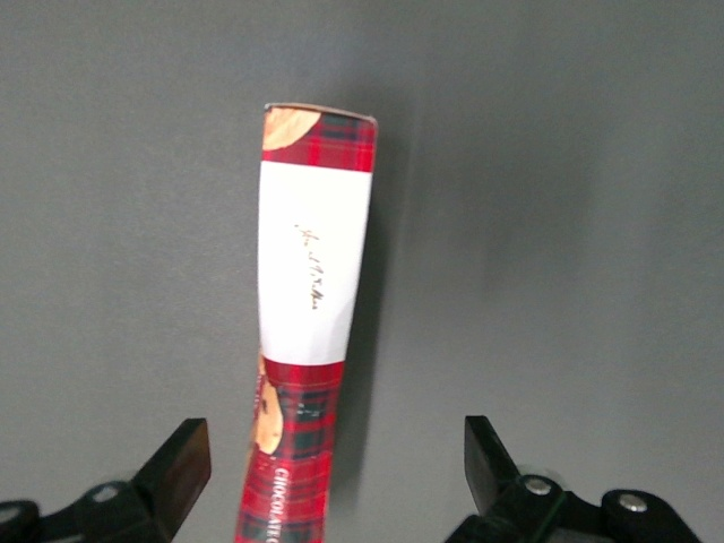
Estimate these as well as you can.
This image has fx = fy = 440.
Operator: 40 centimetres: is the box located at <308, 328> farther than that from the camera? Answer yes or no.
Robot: no
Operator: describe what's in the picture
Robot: A long red plaid package with a white band and cookie pictures lies on a plain grey surface, with two black gripper fingers at the bottom of the frame.
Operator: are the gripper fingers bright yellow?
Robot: No, the gripper fingers are black.
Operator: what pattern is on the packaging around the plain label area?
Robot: It has a tartan plaid pattern.
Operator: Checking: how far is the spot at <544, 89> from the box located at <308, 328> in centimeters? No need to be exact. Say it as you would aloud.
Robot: eighteen centimetres
